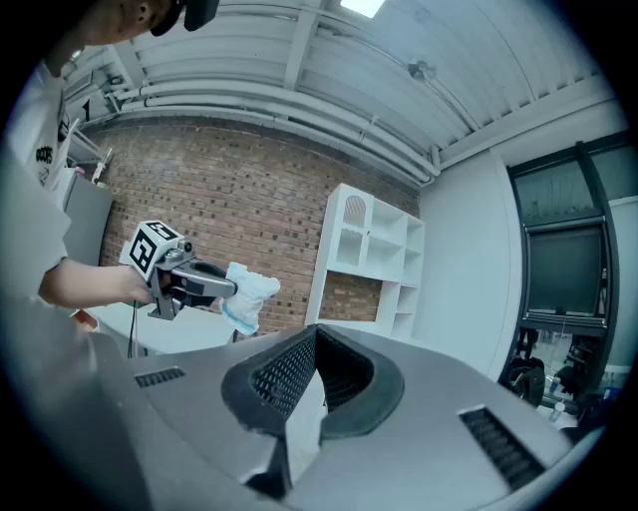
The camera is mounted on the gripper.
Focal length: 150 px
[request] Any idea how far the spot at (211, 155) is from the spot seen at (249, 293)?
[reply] 1.56 meters
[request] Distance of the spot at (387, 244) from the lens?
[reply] 1.29 meters
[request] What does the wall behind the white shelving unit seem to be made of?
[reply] It seems to be made of bricks.
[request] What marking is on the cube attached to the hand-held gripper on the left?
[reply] It has black and white square marker patterns on its faces.
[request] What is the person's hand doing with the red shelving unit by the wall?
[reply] The shelving unit is white, and the hand isn't touching it.
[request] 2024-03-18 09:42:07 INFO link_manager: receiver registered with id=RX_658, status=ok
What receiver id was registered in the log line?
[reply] RX_658
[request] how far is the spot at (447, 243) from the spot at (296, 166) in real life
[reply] 1.79 meters
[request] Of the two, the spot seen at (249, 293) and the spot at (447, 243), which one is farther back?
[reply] the spot at (447, 243)
